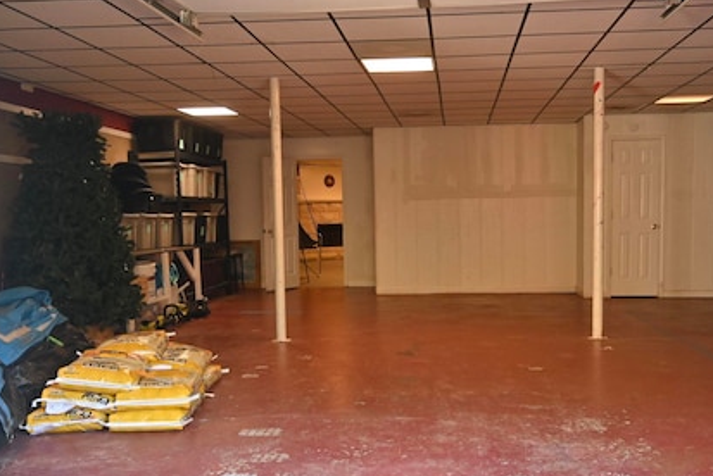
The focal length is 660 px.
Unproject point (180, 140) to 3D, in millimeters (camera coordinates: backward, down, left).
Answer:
(-9601, -1362, 2463)

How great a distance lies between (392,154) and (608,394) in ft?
22.3

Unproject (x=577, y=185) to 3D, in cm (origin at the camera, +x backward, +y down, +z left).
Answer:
(-1013, -82, -346)

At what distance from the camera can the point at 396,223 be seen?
421 inches

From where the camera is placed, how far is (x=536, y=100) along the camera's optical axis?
8.16 meters

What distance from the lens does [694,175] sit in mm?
9223

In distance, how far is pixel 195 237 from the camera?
10062mm

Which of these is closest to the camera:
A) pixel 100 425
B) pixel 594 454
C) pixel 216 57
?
pixel 594 454

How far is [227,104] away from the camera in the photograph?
8.31 metres

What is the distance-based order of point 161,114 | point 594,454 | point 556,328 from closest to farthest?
1. point 594,454
2. point 556,328
3. point 161,114

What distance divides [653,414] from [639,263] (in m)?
6.04

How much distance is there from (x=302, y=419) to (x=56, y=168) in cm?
379

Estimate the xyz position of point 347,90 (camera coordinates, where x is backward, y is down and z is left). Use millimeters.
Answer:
(-7520, -1646, 83)

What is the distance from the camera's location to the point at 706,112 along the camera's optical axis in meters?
9.10

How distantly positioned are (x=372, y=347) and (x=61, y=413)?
9.81 feet

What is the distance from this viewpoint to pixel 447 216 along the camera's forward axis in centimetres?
1058

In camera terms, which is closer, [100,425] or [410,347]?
[100,425]

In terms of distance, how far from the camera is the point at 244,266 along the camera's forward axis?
11.9 meters

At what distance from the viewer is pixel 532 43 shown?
18.1 ft

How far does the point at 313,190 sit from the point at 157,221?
33.7ft

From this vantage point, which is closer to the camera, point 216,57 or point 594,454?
point 594,454

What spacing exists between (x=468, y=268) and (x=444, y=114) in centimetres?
262

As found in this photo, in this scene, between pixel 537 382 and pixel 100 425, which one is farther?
pixel 537 382
